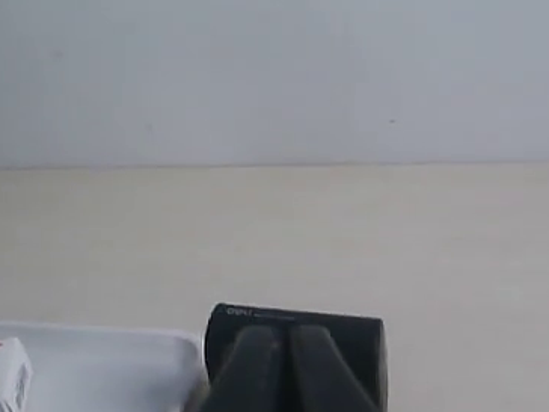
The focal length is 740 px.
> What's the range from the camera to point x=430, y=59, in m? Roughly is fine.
about 0.63 m
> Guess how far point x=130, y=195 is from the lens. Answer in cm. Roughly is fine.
about 72 cm
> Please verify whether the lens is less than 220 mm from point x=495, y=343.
no
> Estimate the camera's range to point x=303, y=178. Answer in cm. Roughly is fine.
about 70 cm
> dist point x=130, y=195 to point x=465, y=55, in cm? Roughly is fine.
about 34 cm
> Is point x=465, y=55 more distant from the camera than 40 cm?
yes
